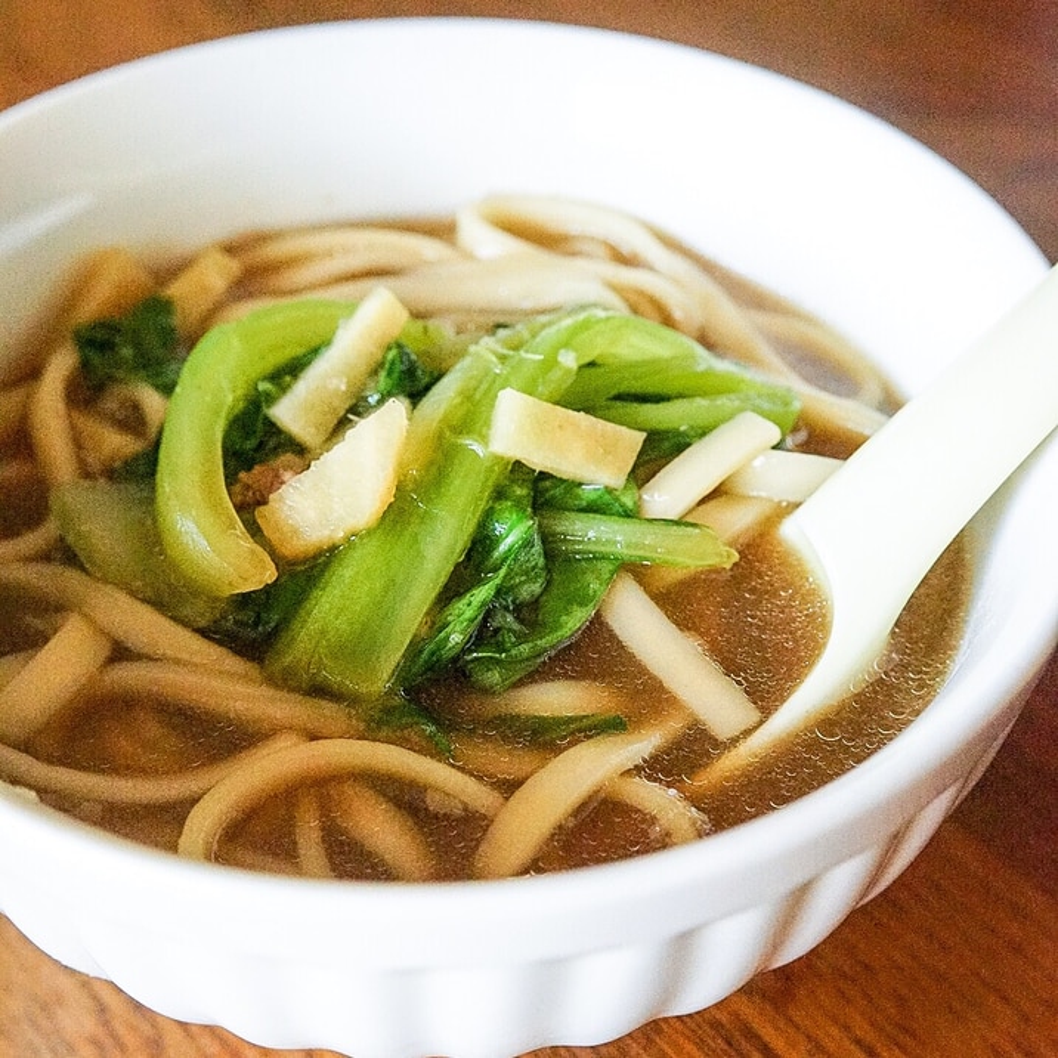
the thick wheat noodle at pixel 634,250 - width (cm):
0.5
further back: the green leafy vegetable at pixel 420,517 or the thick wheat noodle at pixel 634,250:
thick wheat noodle
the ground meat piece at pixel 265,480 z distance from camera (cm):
25.9
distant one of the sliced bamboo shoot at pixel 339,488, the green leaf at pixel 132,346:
green leaf
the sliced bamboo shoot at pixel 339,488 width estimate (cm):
1.1
